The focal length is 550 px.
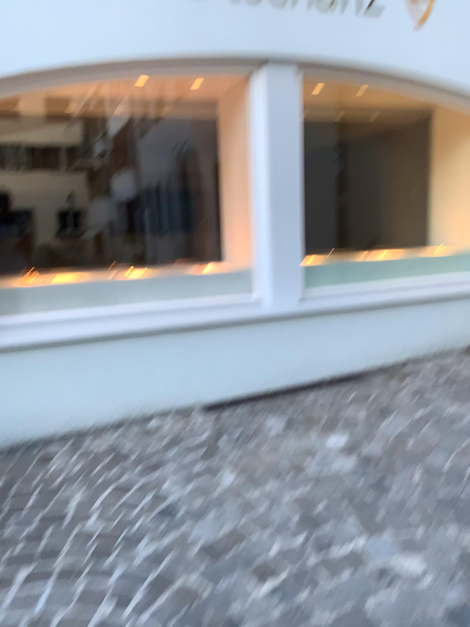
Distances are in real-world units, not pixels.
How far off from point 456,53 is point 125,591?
339cm

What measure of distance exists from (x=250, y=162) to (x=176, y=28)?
2.67ft

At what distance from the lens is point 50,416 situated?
275cm

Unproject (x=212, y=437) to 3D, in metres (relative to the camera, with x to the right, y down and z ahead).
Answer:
(-0.11, 0.61, 2.69)

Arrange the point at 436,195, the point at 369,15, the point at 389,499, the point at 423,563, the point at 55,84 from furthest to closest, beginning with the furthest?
the point at 436,195 > the point at 369,15 > the point at 55,84 > the point at 389,499 > the point at 423,563

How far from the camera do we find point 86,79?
2.64 metres

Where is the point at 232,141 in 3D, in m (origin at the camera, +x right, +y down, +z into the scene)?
(-0.01, -1.03, 3.27)

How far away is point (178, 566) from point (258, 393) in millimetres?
1487

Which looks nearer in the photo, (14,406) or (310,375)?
(14,406)

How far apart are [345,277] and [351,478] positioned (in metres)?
1.45

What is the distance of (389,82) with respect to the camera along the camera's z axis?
330 cm

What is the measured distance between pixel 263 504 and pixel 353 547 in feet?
1.25

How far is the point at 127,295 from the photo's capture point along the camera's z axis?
9.60 feet

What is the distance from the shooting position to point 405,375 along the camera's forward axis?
313 centimetres

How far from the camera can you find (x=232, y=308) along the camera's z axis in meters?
3.12

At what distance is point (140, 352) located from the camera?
295 cm

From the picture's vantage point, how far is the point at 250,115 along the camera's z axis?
312 cm

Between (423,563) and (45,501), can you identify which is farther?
(45,501)

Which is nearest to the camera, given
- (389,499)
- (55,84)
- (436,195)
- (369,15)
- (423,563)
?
(423,563)

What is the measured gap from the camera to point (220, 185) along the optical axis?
3.31 m

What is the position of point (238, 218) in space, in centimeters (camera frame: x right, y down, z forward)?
(2, -58, 337)

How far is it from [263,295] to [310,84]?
1258mm

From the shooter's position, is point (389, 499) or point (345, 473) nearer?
point (389, 499)
